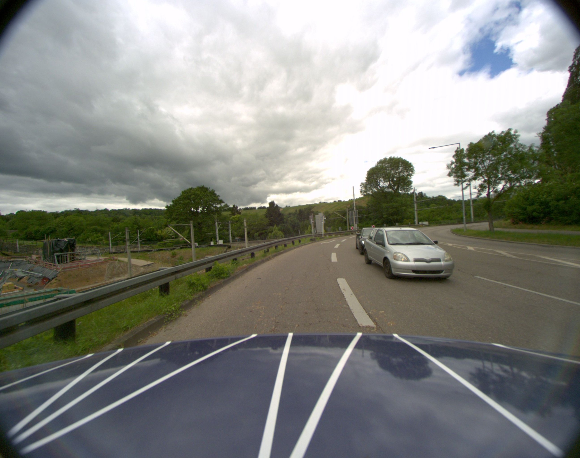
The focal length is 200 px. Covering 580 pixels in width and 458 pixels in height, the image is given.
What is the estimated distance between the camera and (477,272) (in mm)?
7127

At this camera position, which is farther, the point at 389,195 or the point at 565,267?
the point at 389,195

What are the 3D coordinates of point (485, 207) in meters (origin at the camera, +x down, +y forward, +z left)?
(-2.22, 19.41, -18.55)

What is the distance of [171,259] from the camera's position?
47.9 metres

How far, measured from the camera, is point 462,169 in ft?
62.4

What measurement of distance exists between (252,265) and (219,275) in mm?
2897

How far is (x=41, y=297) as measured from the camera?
17374mm

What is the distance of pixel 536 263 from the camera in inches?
327

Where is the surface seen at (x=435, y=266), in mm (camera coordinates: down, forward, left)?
(900, 5283, -3739)

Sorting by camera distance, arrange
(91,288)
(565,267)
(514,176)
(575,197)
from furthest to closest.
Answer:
(91,288) → (575,197) → (514,176) → (565,267)

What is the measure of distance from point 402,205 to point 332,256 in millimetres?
66971

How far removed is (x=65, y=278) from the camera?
31.9 metres

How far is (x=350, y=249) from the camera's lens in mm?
14939

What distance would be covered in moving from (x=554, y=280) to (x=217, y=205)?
2794 inches

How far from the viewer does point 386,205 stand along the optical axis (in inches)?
2711

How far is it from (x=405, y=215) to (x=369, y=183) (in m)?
16.7

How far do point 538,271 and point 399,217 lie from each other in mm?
67469

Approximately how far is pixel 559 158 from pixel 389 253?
48.9ft

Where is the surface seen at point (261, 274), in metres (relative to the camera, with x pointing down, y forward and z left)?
(1.64, 7.79, 1.15)

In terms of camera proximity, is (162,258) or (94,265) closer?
(94,265)

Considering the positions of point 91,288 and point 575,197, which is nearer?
point 575,197

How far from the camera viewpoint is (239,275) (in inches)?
279

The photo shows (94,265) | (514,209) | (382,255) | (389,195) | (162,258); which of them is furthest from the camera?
(389,195)
